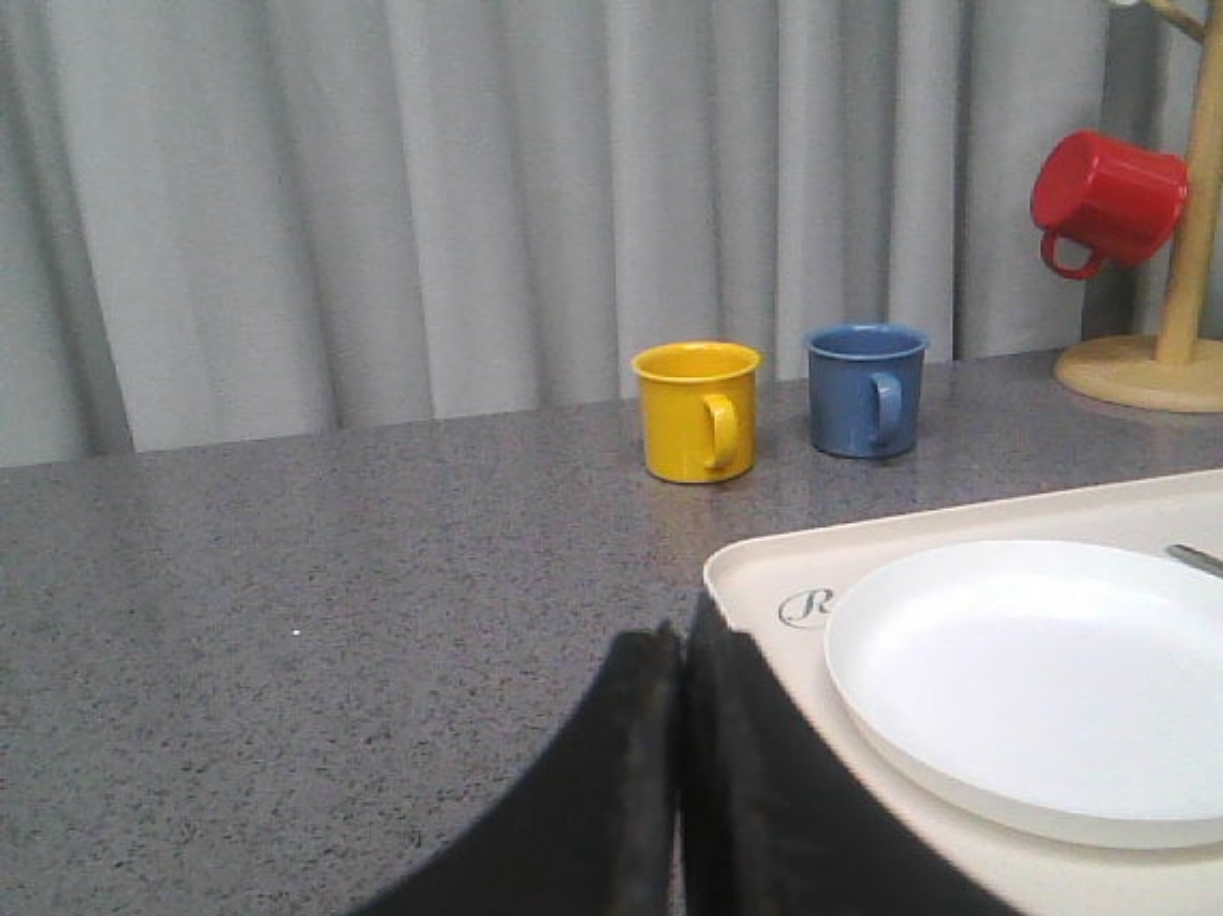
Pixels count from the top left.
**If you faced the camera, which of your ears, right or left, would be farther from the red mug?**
right

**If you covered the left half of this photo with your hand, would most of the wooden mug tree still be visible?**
yes

